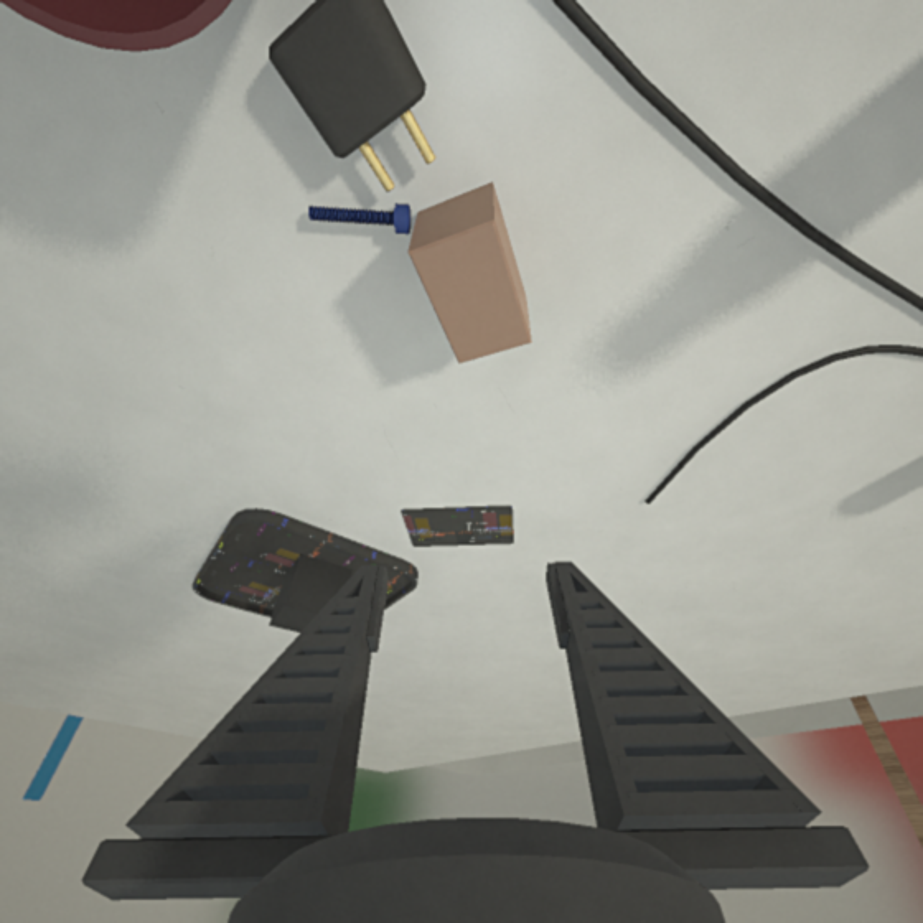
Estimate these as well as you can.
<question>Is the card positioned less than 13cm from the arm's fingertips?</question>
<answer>No</answer>
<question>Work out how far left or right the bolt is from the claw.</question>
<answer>Left by 4.0cm</answer>
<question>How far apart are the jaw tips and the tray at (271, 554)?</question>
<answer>32.6cm</answer>
